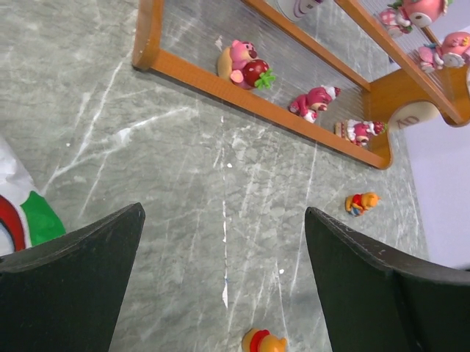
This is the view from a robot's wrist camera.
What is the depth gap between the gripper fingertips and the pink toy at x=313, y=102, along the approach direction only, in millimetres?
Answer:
About 260 mm.
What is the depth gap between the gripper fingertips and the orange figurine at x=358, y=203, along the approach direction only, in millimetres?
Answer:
About 180 mm.
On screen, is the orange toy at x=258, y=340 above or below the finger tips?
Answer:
Below.
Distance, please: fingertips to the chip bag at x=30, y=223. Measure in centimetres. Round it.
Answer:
About 10 cm.
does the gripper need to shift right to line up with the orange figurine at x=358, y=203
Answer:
Yes.
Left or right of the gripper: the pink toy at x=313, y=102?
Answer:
Right.
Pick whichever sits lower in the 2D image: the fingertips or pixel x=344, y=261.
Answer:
Pixel x=344, y=261.
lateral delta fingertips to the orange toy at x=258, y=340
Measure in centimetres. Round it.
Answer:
Right 3 cm.
